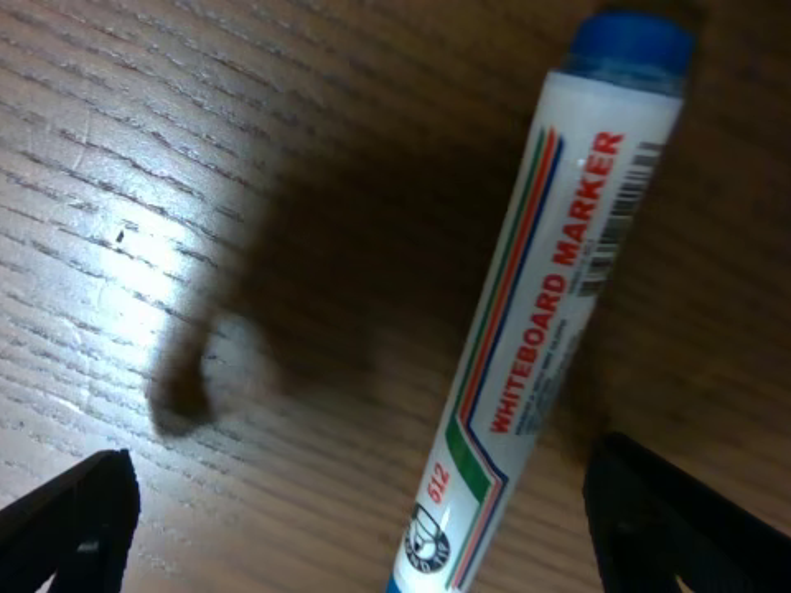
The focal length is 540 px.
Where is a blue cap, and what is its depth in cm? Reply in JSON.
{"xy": [633, 38], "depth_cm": 6.1}
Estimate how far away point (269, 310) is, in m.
0.094
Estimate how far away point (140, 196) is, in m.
0.087
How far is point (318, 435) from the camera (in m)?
0.104
